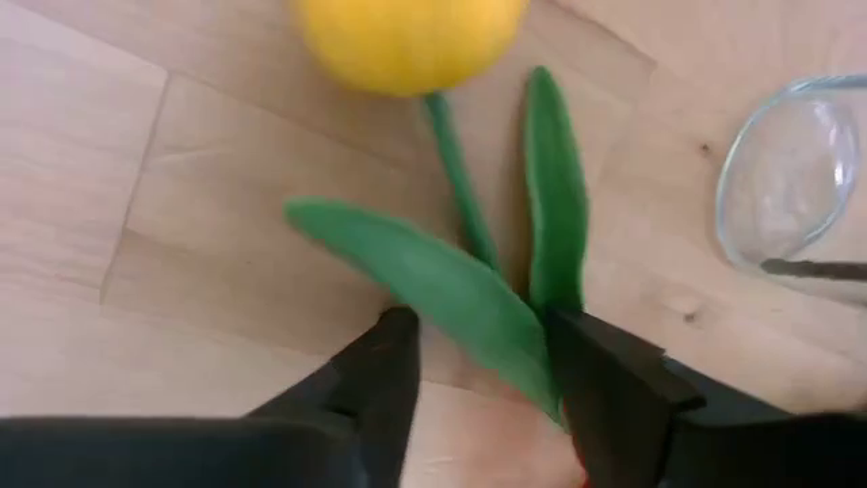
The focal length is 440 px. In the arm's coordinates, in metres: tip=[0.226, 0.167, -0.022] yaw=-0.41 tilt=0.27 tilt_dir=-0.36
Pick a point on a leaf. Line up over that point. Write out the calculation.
Leaf: at (450, 286)
Where the gripper would land: (477, 325)
Offset right in the image ≈ -0.012 m
Offset up in the image ≈ 0.019 m
Image right, in the arm's axes = (cos(yaw), sin(yaw)) = (cos(-0.41), sin(-0.41)) = (0.917, -0.399)
Image up, in the arm's axes = (-sin(yaw), cos(yaw)) = (0.399, 0.917)
Move = offset right * image right + offset up * image up = -0.012 * (0.917, -0.399) + 0.019 * (0.399, 0.917) = (-0.003, 0.022) m
Target = tip + move = (0.226, 0.167) + (-0.003, 0.022) = (0.223, 0.189) m
Distance to move = sqrt((-0.003)^2 + 0.022^2) = 0.022 m
Lined up before the move (within 0.02 m)? 0.022 >= 0.02, so no
